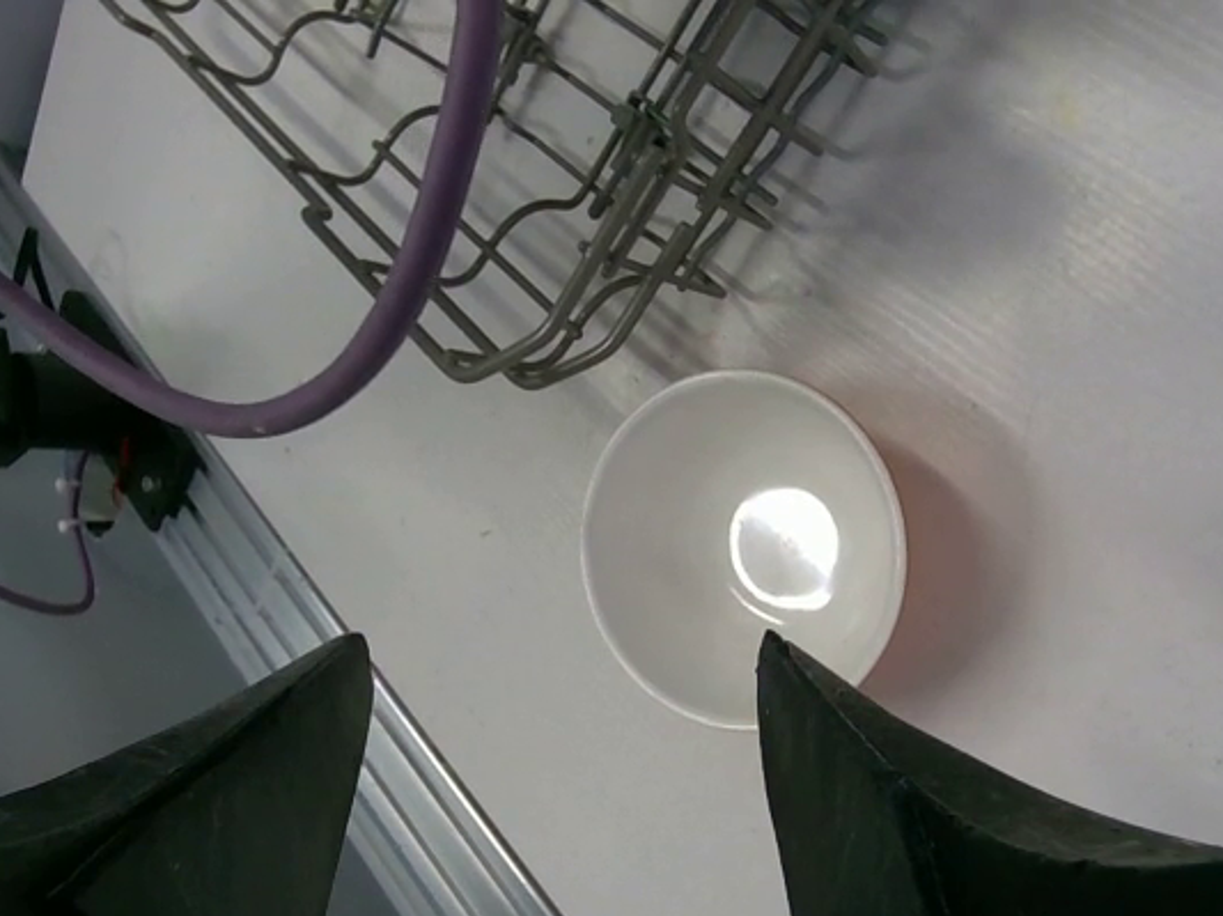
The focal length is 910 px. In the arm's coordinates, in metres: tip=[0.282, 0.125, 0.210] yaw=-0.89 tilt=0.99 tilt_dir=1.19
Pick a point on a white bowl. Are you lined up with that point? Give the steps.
White bowl: at (744, 506)
Going straight down, the gripper lands at: (933, 574)
Error right in the image ≈ -0.071 m
Error up in the image ≈ 0.022 m
Image right, in the arm's axes = (cos(yaw), sin(yaw)) = (cos(-0.89), sin(-0.89)) = (0.629, -0.777)
Image up, in the arm's axes = (-sin(yaw), cos(yaw)) = (0.777, 0.629)
Move = error right × image right + error up × image up = -0.071 × (0.629, -0.777) + 0.022 × (0.777, 0.629) = (-0.028, 0.069) m
New position = tip + move = (0.282, 0.125) + (-0.028, 0.069) = (0.254, 0.194) m
Length of the move = √((-0.028)² + 0.069²) = 0.074 m
Lined up (within 0.02 m)? 0.074 ≥ 0.02, so no
